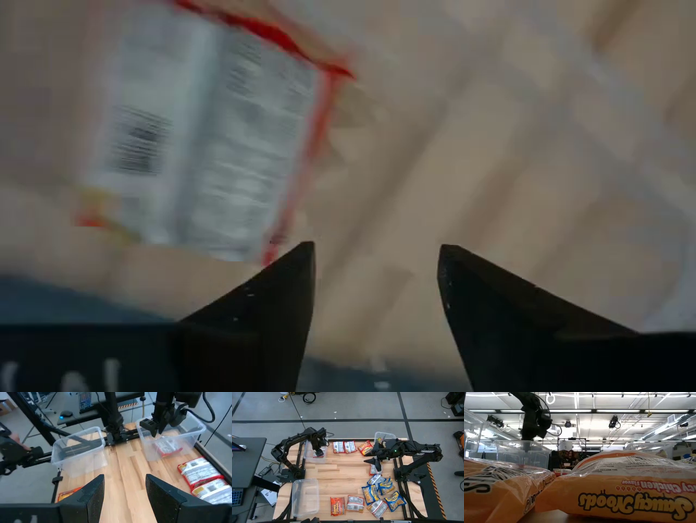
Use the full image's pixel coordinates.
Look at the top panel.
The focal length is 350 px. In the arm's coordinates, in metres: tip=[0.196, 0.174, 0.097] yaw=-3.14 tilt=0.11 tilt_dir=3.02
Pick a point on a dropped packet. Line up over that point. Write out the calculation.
Dropped packet: at (201, 141)
Spot straight below the gripper: (346, 163)
Offset right in the image ≈ -0.085 m
Offset up in the image ≈ 0.016 m
Image right, in the arm's axes = (cos(yaw), sin(yaw)) = (cos(-3.14), sin(-3.14)) = (-1.000, -0.002)
Image up, in the arm's axes = (-sin(yaw), cos(yaw)) = (0.002, -1.000)
Move = offset right * image right + offset up * image up = -0.085 * (-1.000, -0.002) + 0.016 * (0.002, -1.000) = (0.085, -0.016) m
New position = tip + move = (0.196, 0.174) + (0.085, -0.016) = (0.281, 0.158) m
Distance to move = sqrt(0.085^2 + (-0.016)^2) = 0.086 m
Lined up before moving (within 0.02 m)? 0.086 >= 0.02, so no
